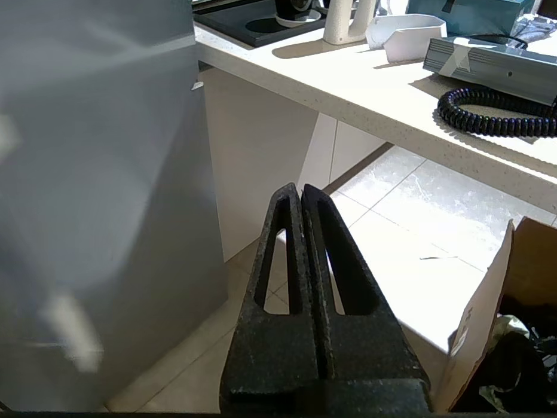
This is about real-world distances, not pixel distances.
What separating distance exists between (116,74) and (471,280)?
1034 mm

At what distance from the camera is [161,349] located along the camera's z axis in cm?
93.0

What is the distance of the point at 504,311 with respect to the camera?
0.904 meters

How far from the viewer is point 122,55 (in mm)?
552

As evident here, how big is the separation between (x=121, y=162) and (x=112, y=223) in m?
0.116

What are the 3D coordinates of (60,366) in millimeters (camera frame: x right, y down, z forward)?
(-417, 301, 719)

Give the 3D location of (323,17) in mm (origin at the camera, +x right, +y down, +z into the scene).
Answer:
(87, -377, 756)

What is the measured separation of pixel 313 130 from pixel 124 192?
63.2cm

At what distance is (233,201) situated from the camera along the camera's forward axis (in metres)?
1.013

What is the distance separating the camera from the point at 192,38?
629 millimetres

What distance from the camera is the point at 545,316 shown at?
0.861m

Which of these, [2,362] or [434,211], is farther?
[434,211]

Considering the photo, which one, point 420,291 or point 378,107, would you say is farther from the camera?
point 420,291

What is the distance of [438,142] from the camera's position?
465mm

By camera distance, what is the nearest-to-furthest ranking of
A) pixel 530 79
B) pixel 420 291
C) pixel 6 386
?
pixel 530 79, pixel 6 386, pixel 420 291

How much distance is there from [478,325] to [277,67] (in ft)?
1.987

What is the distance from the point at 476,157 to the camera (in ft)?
1.455

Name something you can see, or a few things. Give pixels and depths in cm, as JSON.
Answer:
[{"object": "pale floor tiles", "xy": [415, 226], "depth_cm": 125.8}]
